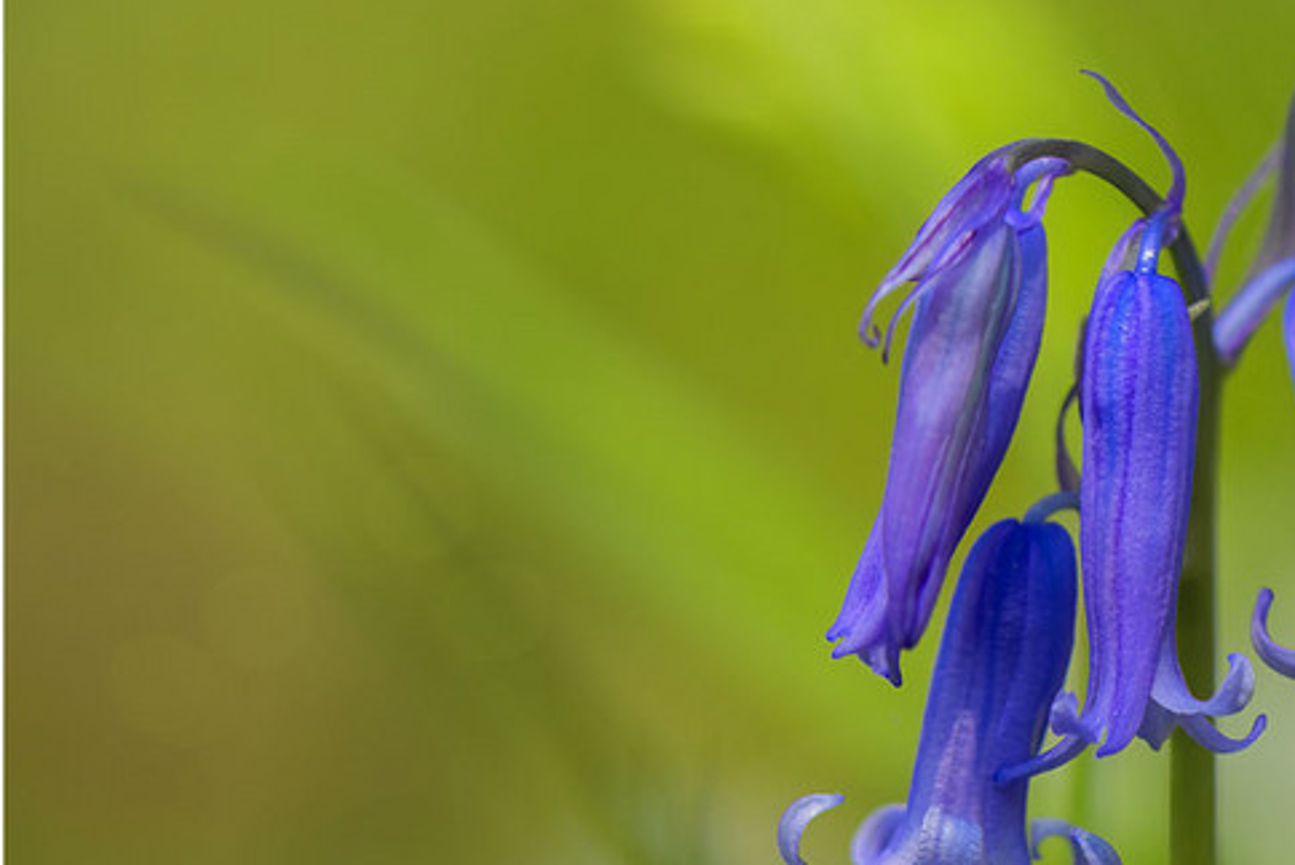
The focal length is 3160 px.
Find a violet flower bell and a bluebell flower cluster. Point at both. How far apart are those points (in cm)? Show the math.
Violet flower bell: at (1138, 502), depth ≈ 11.6 cm
Bluebell flower cluster: at (1138, 652), depth ≈ 11.6 cm
Difference across the image ≈ 0.6 cm
Depth difference = 11.6 - 11.6 = 0.0 cm
Straight-line distance = sqrt(difference across the image^2 + depth difference^2) = sqrt(0.6^2 + 0.0^2) = 0.6 cm
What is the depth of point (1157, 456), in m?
0.117
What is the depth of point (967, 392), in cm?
11.8
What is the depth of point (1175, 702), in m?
0.116
